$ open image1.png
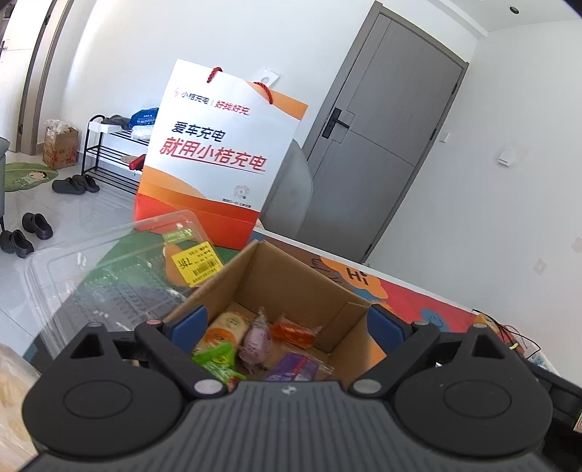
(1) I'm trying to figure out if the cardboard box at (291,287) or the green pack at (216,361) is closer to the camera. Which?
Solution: the green pack
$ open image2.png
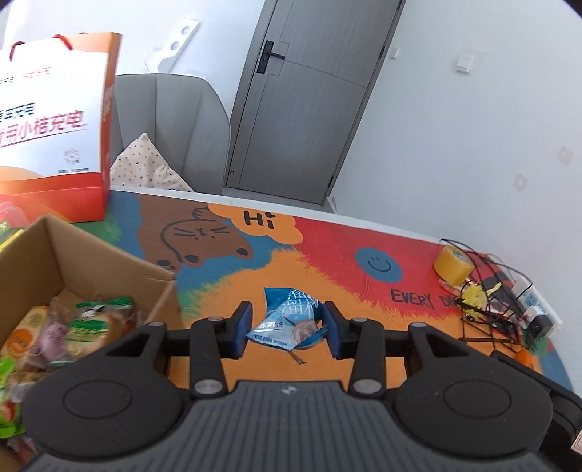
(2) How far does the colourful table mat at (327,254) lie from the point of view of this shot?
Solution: 429 millimeters
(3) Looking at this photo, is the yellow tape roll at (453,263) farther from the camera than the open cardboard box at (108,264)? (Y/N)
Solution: Y
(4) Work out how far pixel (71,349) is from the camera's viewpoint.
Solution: 141 millimeters
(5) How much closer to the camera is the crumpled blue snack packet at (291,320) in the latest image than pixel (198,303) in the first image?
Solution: 68 millimeters
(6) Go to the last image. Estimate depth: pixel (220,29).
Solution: 1239 millimeters
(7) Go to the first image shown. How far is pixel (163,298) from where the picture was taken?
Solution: 283 millimeters
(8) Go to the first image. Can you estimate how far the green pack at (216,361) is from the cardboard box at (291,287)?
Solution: 134 millimeters
